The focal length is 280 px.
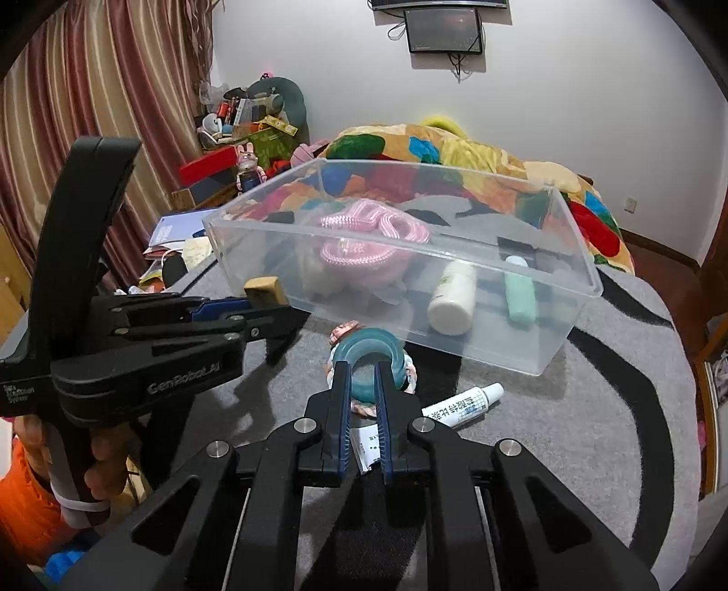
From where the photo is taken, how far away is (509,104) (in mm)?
1079

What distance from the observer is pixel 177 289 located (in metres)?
0.252

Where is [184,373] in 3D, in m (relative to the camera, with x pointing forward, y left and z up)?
(0.084, 0.062, -0.025)

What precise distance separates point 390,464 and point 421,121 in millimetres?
1751

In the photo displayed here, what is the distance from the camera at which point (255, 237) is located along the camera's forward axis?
17.0 cm

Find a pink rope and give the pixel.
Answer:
(364, 237)

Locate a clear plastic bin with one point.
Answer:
(564,277)

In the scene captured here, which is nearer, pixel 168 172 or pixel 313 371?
pixel 313 371

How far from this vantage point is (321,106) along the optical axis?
150.0 cm

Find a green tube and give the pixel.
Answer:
[519,296]

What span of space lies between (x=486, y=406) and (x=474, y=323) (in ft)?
0.145

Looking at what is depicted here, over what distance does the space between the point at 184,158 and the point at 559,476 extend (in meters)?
2.050

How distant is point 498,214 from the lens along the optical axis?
0.232 m

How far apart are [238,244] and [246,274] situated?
2.9 cm

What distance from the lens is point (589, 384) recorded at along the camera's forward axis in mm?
127

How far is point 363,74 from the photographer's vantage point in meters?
1.265

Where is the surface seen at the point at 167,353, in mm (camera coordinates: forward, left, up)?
(86, 71, -19)

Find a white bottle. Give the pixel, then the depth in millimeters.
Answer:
(453, 296), 134 millimeters

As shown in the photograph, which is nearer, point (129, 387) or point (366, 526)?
point (129, 387)

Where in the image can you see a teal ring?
(367, 348)

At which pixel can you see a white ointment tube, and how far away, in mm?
(464, 405), 123 mm

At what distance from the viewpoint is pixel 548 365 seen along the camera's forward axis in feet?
0.475

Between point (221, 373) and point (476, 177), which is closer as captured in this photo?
point (221, 373)
